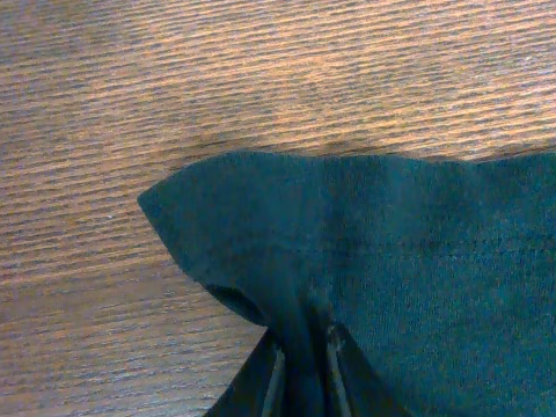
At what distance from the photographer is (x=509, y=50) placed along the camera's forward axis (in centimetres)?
9.7

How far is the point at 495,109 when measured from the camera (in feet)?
0.318

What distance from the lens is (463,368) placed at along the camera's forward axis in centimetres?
9.4

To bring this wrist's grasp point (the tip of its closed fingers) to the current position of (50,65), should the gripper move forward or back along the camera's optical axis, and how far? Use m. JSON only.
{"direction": "forward", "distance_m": 0.022}

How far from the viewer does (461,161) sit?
9.7 cm

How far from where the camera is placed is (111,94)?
0.113 m

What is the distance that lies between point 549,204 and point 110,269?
12.0cm

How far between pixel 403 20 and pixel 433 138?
0.035 m

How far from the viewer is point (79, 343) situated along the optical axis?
4.28 inches

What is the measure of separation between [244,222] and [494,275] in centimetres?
6.8

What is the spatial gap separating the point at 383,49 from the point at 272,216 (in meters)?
0.056

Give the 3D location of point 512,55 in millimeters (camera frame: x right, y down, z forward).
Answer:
(64, -42, 97)

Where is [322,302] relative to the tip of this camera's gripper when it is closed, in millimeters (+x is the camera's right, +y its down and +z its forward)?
(5, -9, 5)

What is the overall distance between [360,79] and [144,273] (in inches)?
3.18

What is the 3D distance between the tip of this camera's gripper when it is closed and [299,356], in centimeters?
0.5

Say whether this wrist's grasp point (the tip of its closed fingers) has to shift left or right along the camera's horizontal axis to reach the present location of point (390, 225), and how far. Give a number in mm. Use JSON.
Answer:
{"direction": "right", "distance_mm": 23}

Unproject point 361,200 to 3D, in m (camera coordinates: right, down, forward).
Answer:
(0.022, -0.002, 0.098)

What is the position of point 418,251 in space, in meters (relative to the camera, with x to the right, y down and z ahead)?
(0.037, 0.012, 0.097)

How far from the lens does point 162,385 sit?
104 millimetres

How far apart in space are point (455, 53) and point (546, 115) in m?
0.029

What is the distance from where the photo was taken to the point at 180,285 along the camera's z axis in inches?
4.16

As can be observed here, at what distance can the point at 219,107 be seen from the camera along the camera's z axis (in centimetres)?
10.8
